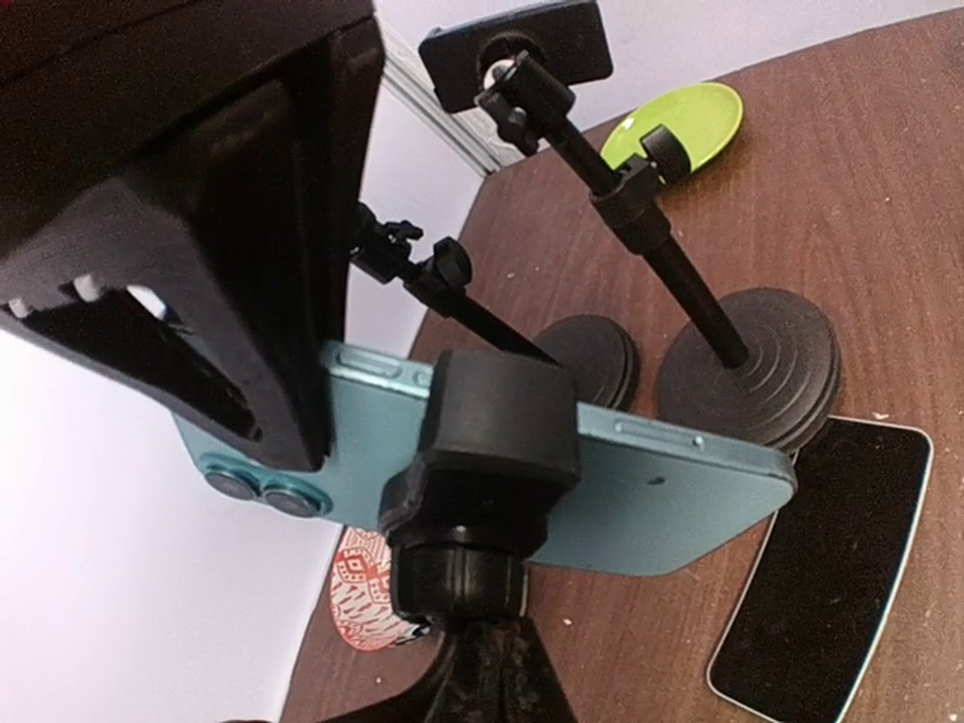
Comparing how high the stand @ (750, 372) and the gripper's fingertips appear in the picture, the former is higher.
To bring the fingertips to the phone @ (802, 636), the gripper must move 135 mm right, 92 mm down and 53 mm forward.
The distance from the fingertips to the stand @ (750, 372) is 212 mm.
